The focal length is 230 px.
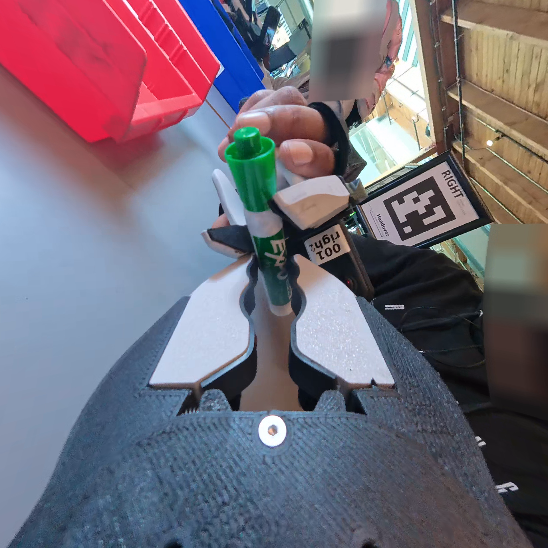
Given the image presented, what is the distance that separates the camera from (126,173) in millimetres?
235

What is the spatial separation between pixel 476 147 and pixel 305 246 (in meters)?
6.576

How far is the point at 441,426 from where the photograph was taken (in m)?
0.054

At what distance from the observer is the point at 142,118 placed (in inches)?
8.28

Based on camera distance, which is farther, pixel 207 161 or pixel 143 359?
pixel 207 161

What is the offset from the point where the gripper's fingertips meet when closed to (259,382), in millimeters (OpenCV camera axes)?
(-16, 132, 118)

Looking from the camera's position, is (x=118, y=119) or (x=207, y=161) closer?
(x=118, y=119)

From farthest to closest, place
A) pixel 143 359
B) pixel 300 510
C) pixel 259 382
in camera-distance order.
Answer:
pixel 259 382
pixel 143 359
pixel 300 510

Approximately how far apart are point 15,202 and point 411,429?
237 millimetres

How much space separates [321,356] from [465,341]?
1.279ft

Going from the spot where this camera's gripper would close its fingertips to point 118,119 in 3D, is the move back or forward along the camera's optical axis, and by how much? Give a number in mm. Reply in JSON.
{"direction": "forward", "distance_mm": 50}

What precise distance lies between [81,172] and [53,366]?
15.8 centimetres

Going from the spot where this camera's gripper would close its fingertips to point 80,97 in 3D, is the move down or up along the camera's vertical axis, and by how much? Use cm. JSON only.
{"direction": "up", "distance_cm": 13.3}

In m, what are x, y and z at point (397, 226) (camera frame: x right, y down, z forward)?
(0.404, -0.157, 0.753)

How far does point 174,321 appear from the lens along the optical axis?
8.2 cm

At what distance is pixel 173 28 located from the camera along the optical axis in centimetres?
29.8

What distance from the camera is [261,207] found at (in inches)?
3.81

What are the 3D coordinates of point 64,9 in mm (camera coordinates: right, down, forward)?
(-137, -173, 151)

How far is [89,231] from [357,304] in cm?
20.4

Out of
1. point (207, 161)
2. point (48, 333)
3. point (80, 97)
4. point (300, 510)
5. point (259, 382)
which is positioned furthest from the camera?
point (207, 161)

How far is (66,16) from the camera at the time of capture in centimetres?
15.3

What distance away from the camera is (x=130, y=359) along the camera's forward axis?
0.069m

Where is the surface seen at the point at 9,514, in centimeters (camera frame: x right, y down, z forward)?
(-11.5, 10.4, 10.0)

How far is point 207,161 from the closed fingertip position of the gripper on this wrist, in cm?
32.5

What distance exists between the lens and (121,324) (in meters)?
0.169

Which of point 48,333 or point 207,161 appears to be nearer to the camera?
point 48,333
